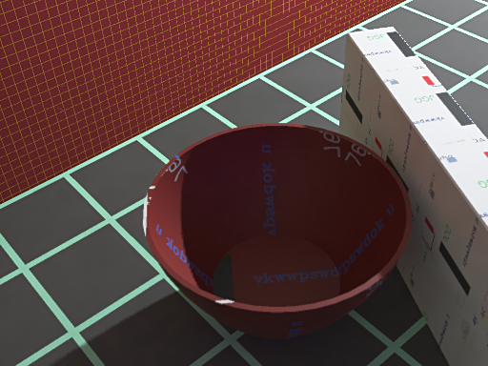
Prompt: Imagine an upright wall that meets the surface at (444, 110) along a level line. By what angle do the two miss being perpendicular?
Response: approx. 0°

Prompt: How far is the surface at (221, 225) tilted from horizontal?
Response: approx. 60°

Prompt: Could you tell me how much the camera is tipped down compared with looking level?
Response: approx. 42°

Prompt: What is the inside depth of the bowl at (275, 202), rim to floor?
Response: approx. 5.8 centimeters

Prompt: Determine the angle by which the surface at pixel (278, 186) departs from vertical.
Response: approx. 27°

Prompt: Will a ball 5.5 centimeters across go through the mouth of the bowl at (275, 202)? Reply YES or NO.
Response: YES

